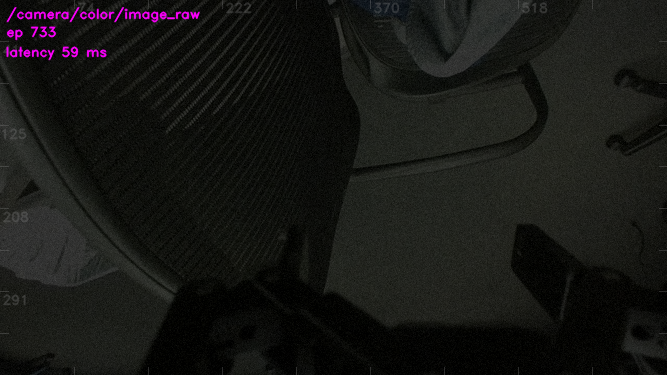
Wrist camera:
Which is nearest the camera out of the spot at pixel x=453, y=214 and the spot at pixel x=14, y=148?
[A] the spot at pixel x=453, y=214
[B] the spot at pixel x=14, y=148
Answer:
[B] the spot at pixel x=14, y=148
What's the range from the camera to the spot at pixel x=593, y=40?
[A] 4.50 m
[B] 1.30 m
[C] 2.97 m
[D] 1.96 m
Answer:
[B] 1.30 m
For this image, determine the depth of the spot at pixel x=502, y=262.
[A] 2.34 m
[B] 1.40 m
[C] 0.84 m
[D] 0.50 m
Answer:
[A] 2.34 m
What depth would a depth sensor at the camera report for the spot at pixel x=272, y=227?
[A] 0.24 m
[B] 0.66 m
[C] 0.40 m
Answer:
[C] 0.40 m
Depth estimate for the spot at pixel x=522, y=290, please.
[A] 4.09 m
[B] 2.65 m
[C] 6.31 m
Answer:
[B] 2.65 m
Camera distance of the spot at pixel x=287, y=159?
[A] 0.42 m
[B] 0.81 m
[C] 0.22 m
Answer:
[A] 0.42 m
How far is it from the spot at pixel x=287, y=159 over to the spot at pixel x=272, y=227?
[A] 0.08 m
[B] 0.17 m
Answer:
[A] 0.08 m
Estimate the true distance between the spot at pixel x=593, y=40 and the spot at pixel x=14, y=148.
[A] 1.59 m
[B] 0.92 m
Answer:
[A] 1.59 m
